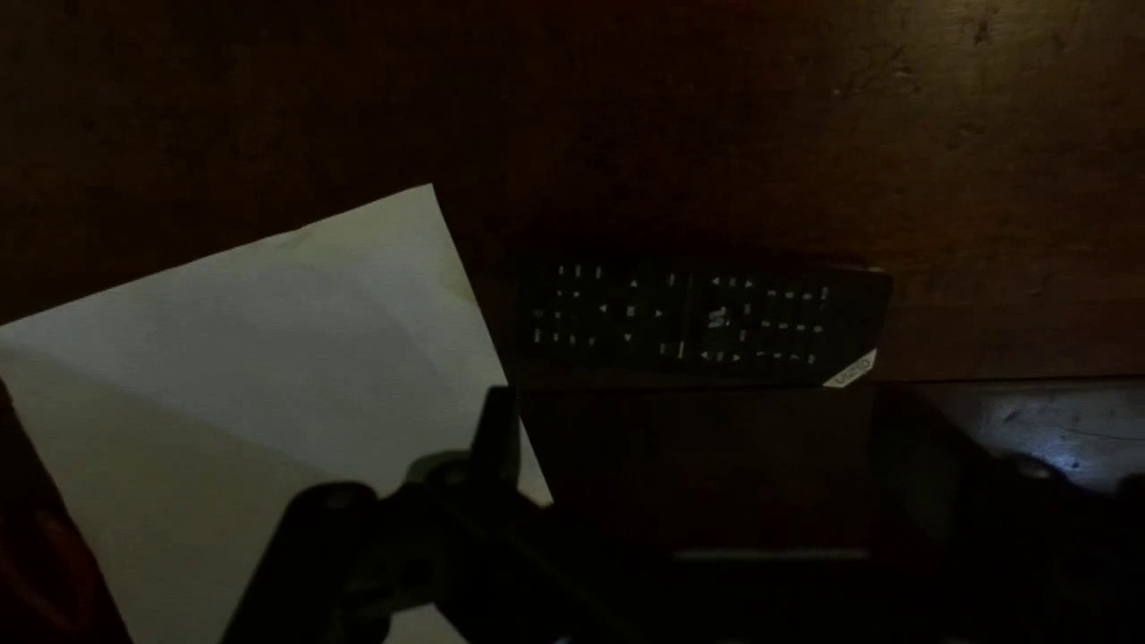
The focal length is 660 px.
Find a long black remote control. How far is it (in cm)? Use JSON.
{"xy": [776, 325], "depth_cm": 28.5}
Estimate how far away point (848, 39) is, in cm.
26.6
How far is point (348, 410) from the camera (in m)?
0.347
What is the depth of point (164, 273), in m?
0.326
